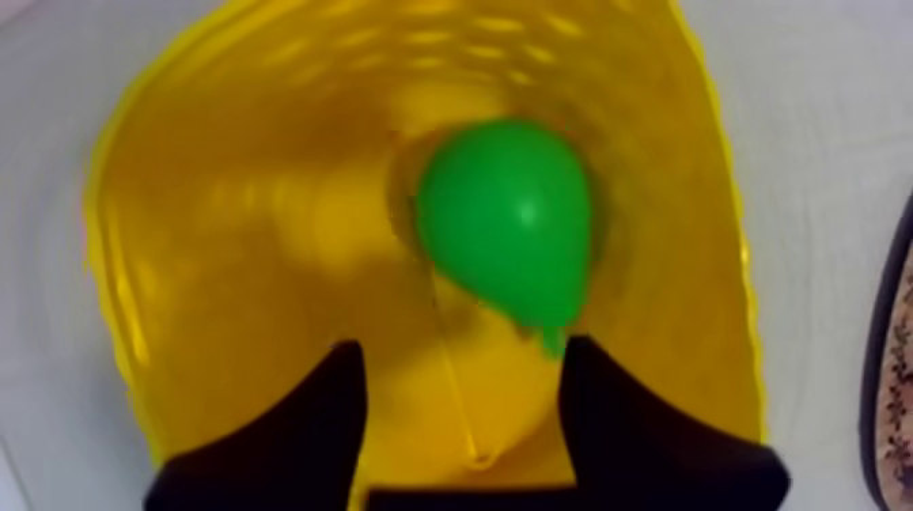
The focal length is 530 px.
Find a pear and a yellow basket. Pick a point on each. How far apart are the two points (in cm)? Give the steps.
Pear: at (506, 218), depth ≈ 18.3 cm
Yellow basket: at (204, 272), depth ≈ 17.6 cm
Difference across the image ≈ 11.1 cm
Depth difference = 18.3 - 17.6 = 0.7 cm
Distance = √(difference across the image² + depth difference²) = √(11.1² + 0.7²) = 11.1 cm
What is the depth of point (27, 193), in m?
0.230
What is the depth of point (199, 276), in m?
0.174
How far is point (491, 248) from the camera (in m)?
0.185
